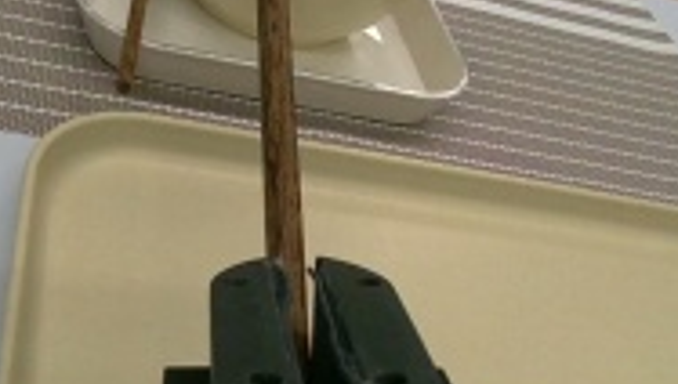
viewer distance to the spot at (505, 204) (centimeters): 28.6
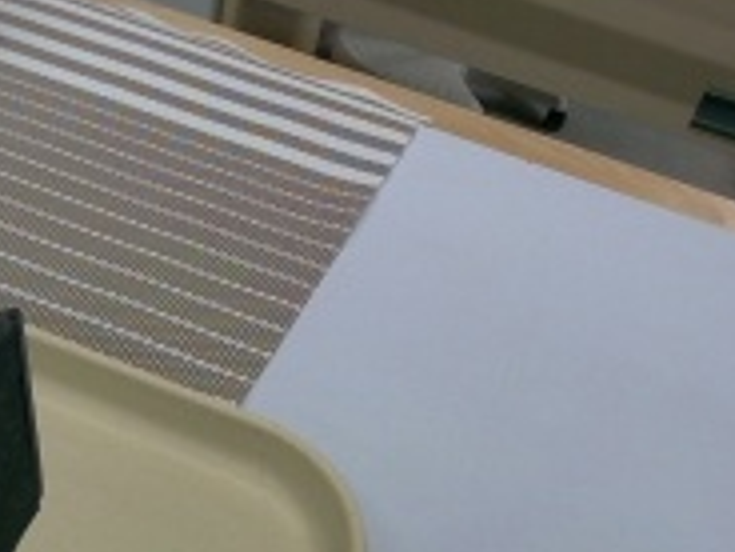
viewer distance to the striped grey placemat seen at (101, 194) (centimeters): 28.4
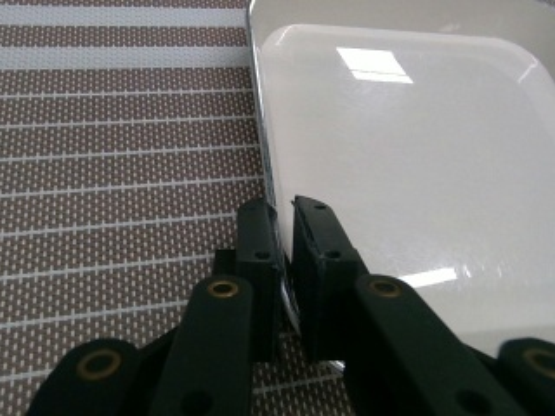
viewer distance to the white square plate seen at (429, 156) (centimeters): 13.7
